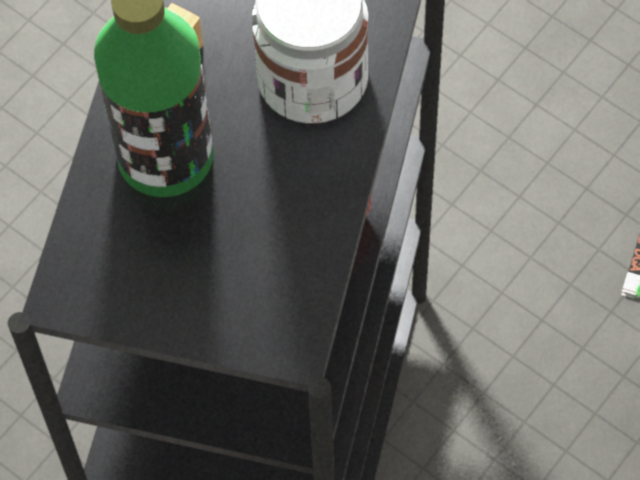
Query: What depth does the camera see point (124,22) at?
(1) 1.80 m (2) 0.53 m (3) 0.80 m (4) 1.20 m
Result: (4) 1.20 m
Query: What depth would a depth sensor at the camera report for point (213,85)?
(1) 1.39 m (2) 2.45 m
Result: (1) 1.39 m
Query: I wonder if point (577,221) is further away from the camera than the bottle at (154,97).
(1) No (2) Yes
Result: (2) Yes
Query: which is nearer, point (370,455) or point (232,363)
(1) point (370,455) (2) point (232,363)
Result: (2) point (232,363)
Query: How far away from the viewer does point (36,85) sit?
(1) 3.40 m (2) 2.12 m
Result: (2) 2.12 m
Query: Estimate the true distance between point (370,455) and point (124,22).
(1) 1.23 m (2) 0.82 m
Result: (2) 0.82 m
